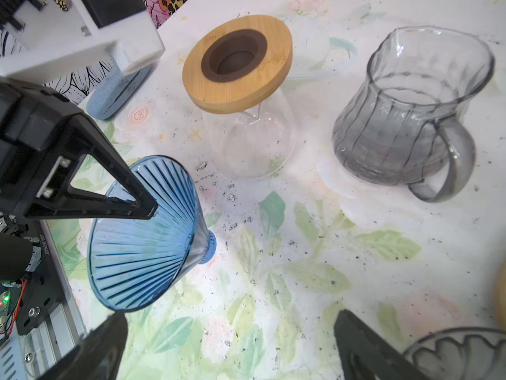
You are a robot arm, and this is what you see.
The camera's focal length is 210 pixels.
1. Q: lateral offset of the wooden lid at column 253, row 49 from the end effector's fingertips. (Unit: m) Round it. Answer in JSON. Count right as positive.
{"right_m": 0.02}
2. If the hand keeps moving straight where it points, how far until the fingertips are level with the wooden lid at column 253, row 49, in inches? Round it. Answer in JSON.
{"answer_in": 7}
